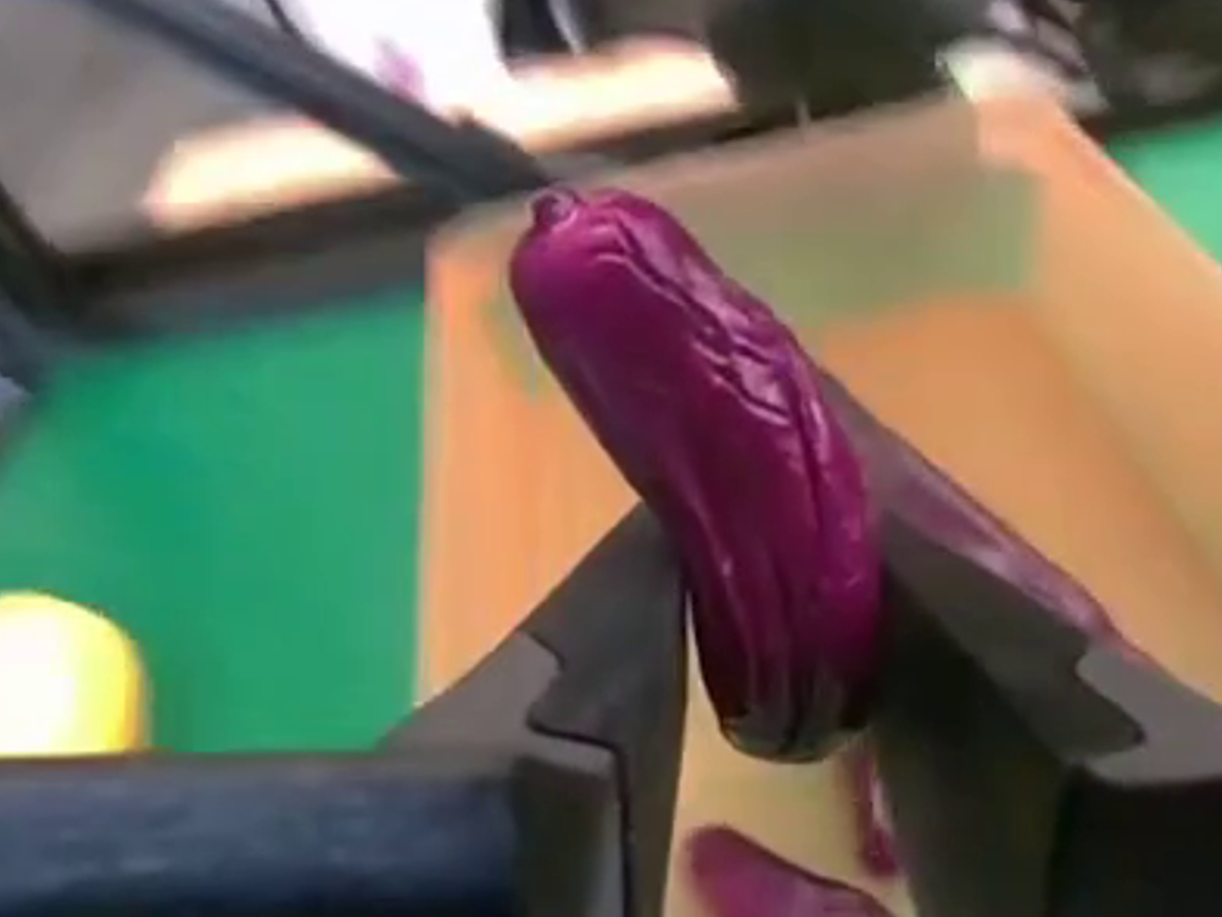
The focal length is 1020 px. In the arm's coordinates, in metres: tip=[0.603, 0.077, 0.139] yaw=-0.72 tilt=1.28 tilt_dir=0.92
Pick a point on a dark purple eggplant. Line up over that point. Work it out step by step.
Dark purple eggplant: at (706, 472)
Going straight down, the gripper lands at: (776, 543)
Error right in the picture ≈ -0.003 m
Error up in the picture ≈ -0.012 m, ignoring height (the point only appears above the landing spot because of the viewpoint)
Picture right, in the arm's axes = (cos(yaw), sin(yaw)) = (cos(-0.72), sin(-0.72)) = (0.752, -0.659)
Picture up, in the arm's axes = (-sin(yaw), cos(yaw)) = (0.659, 0.752)
Move = error right * picture right + error up * picture up = -0.003 * (0.752, -0.659) + (-0.012) * (0.659, 0.752) = (-0.010, -0.007) m
Goal = tip + move = (0.603, 0.077) + (-0.010, -0.007) = (0.593, 0.070) m
Distance to move = sqrt((-0.010)^2 + (-0.007)^2) = 0.012 m
Already lined up (within 0.02 m)? 0.012 < 0.02, so yes
